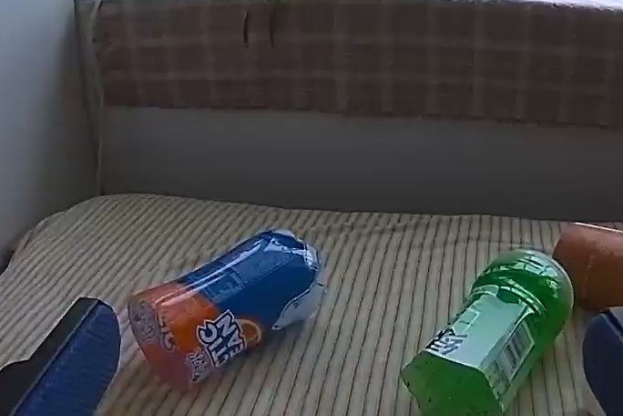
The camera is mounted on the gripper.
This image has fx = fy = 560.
A guess about which side of the blue-orange bottle near (229, 306) the green bottle near (488, 343) is on turned out incorrect. Which side was guessed, left or right?
left
Starting your eye at the green bottle near (488, 343) in the image and moving it to the blue-orange bottle near (229, 306), does your gaze move right or left?
left
